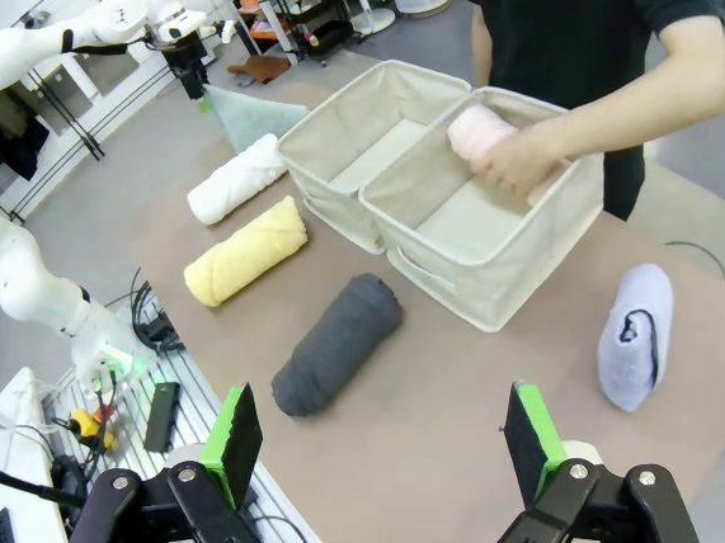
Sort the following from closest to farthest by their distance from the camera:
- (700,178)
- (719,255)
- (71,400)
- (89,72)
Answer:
(71,400) → (719,255) → (700,178) → (89,72)

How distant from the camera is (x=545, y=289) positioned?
0.584 metres

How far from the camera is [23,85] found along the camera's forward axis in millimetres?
2904

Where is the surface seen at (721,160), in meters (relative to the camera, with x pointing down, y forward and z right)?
(-0.487, 1.538, 1.563)

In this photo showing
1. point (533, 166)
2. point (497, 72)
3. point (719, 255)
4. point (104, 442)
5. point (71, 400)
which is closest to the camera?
point (533, 166)

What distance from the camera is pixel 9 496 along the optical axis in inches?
30.63

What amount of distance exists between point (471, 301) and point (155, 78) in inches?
164.88

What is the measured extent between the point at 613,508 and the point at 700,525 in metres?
1.436

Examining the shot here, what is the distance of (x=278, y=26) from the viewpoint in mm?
2863

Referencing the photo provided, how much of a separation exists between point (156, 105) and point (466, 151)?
12.550 ft

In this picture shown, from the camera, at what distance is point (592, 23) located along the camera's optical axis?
53.3 cm

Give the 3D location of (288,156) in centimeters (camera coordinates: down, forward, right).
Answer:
(-19.4, 76.0, -12.6)

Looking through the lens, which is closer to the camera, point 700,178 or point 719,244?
point 719,244

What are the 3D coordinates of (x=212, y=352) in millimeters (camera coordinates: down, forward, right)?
(131, 716, -244)

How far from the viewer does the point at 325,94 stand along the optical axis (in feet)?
3.465

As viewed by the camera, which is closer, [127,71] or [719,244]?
[719,244]

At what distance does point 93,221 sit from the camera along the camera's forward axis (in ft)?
9.615

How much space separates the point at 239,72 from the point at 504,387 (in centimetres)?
350.9

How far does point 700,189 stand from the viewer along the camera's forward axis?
59.37 inches

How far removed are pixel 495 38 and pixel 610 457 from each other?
25.94 inches

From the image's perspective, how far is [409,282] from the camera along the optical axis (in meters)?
0.666

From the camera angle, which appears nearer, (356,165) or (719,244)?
(356,165)

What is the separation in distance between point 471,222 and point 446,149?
0.118 metres
